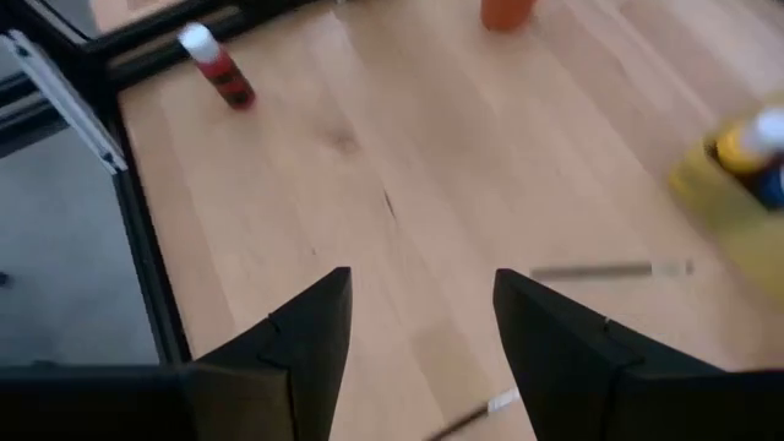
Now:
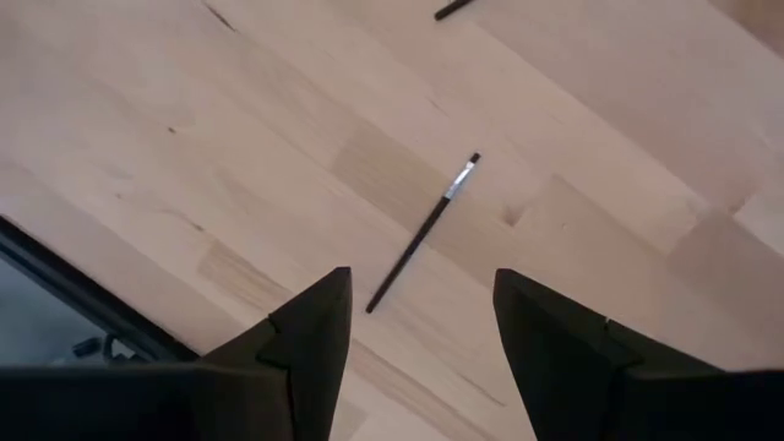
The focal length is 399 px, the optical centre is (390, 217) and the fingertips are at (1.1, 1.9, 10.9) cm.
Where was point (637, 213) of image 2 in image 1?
out of view
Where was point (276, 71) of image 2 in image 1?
[407, 257]
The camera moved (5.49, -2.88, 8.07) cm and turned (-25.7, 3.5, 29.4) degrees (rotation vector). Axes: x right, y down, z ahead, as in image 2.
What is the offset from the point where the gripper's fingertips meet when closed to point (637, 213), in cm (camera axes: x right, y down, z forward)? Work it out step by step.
Same point in image 1: out of view, so can't triangulate
Depth by eye ~ 27.7 cm
Right of the camera ~ 17.4 cm
Down from the camera ~ -0.3 cm
Offset = (right, down, depth) - fingertips = (17.4, -0.3, 27.7) - (1.1, 1.9, 10.9) = (16.3, -2.2, 16.8) cm
Between the fingers? no
